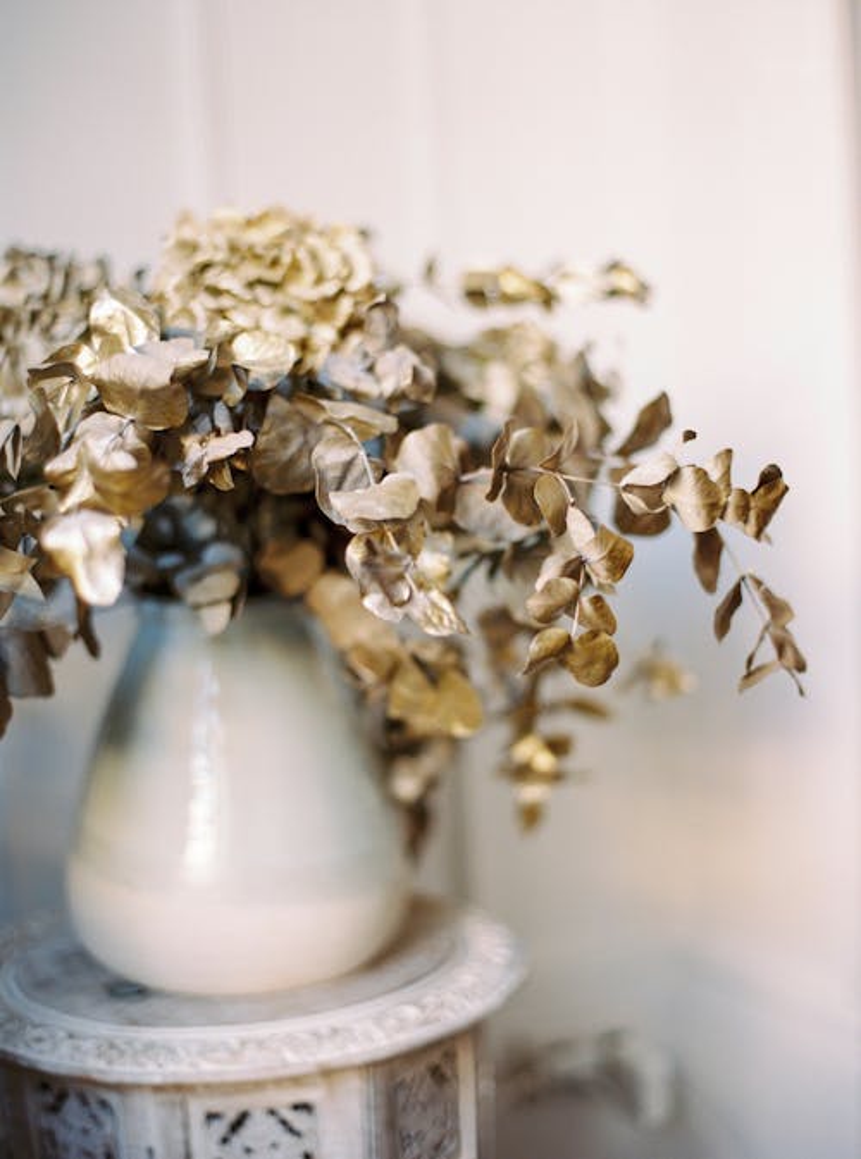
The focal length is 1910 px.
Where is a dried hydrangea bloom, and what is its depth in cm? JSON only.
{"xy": [266, 286], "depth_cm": 113.8}
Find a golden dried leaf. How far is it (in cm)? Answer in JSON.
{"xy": [109, 467], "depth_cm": 93.4}
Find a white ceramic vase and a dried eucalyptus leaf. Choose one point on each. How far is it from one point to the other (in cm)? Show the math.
White ceramic vase: at (233, 815), depth ≈ 117.2 cm
Dried eucalyptus leaf: at (284, 448), depth ≈ 106.9 cm
Difference across the image ≈ 22.1 cm
Depth difference = 117.2 - 106.9 = 10.3 cm
Distance = √(difference across the image² + depth difference²) = √(22.1² + 10.3²) = 24.4 cm
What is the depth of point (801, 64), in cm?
148.9
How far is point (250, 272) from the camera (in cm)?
113.6
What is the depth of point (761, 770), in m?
1.574
